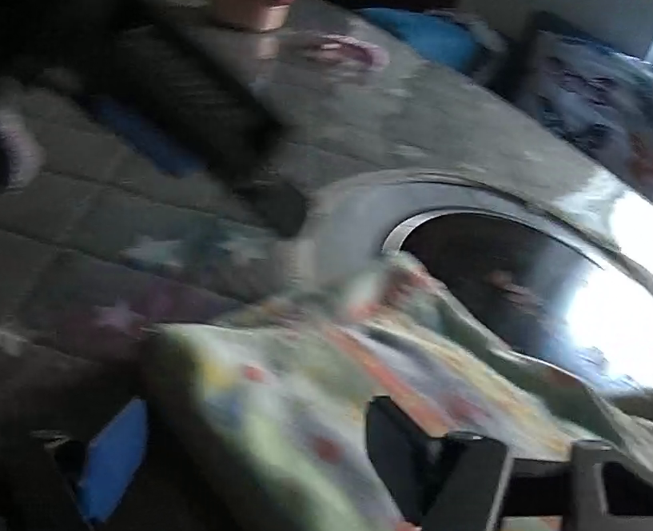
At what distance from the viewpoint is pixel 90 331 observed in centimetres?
21.3

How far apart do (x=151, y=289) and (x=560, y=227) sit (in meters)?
0.333

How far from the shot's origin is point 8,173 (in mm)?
149

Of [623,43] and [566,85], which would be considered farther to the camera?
[623,43]

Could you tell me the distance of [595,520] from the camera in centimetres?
6.7

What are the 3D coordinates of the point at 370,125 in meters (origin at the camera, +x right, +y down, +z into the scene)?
(0.037, -0.112, 0.470)

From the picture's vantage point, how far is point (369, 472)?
0.589 ft

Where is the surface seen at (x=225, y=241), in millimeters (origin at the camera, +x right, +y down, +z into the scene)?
(-49, -12, 285)

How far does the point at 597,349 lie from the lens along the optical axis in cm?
32.8

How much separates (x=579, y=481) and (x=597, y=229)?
1.453 ft

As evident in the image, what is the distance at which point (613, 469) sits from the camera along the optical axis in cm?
8.4

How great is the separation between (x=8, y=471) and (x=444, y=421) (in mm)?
168

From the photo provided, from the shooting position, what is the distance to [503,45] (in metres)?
1.768

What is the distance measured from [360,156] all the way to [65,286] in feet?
0.811

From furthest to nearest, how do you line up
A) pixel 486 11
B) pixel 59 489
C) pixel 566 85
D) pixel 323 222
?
pixel 486 11 > pixel 566 85 > pixel 323 222 > pixel 59 489

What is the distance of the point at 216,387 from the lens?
0.181 metres

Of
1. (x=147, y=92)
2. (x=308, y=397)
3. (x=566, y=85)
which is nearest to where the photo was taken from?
(x=147, y=92)

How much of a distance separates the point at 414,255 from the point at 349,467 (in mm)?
184

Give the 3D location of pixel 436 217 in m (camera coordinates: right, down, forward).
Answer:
(0.073, -0.031, 0.388)

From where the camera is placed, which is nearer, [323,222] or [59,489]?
[59,489]

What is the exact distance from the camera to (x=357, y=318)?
249mm

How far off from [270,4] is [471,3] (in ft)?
5.968

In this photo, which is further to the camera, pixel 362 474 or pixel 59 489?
pixel 362 474
